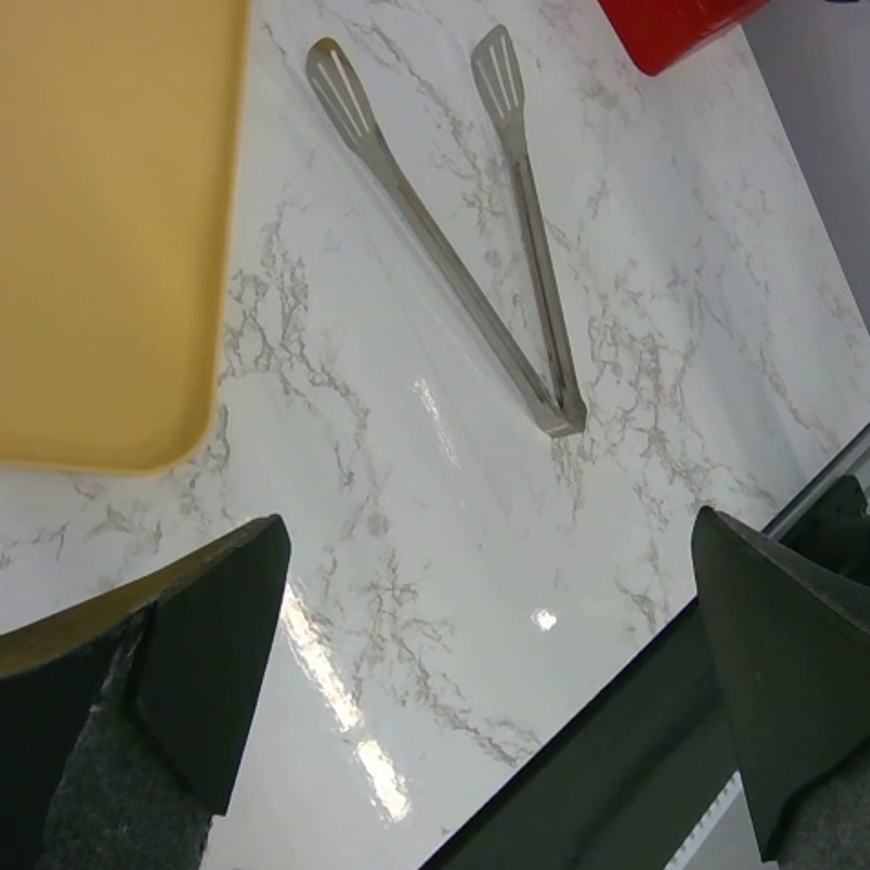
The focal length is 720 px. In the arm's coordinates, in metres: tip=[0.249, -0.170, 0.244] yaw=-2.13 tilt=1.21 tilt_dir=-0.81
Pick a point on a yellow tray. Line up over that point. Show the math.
Yellow tray: pixel (68, 126)
Going straight down, the gripper lands at: (225, 585)
Gap right in the image ~ -0.093 m
Gap up in the image ~ 0.209 m
Image right, in the arm's axes = (cos(yaw), sin(yaw)) = (cos(-2.13), sin(-2.13)) = (-0.531, -0.848)
Image up, in the arm's axes = (-sin(yaw), cos(yaw)) = (0.848, -0.531)
Move = gap right * image right + gap up * image up = -0.093 * (-0.531, -0.848) + 0.209 * (0.848, -0.531) = (0.227, -0.032) m
Target = tip + move = (0.249, -0.170) + (0.227, -0.032) = (0.476, -0.202) m
Length of the move = sqrt(0.227**2 + (-0.032)**2) = 0.229 m
Lined up already (within 0.02 m)? 0.229 >= 0.02, so no
